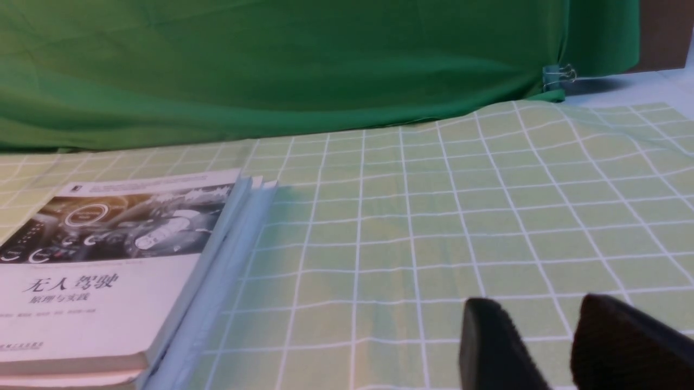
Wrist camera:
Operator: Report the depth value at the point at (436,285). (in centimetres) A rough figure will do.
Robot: ~34 cm
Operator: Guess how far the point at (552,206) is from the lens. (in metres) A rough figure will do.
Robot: ~0.40 m
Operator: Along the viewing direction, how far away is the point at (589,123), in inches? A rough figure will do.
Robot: ~19 in
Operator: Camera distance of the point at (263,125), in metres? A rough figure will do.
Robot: ~0.61 m
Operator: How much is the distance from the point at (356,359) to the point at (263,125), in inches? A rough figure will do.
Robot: ~15 in
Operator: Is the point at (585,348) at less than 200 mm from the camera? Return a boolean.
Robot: true
